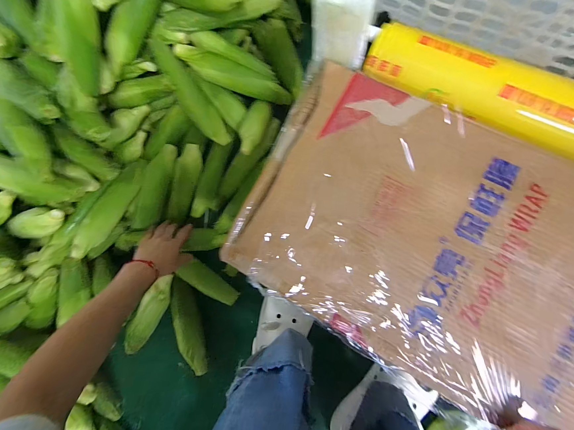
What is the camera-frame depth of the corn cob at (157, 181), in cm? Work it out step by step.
Edge pixels: (167, 144), (143, 229)
Actual size parallel to the image plane ~ 20.8 cm
Size in pixels = sqrt((167 - 143)**2 + (229 - 144)**2) = 88 px
Focal length ~ 250 px
Depth = focal length * actual size / size in pixels = 250 * 20.8 / 88 = 59.1 cm
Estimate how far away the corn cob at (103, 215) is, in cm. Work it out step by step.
Edge pixels: (143, 160), (74, 258)
Actual size parallel to the image plane ~ 25.9 cm
Size in pixels = sqrt((143 - 74)**2 + (258 - 160)**2) = 120 px
Depth = focal length * actual size / size in pixels = 250 * 25.9 / 120 = 54.0 cm
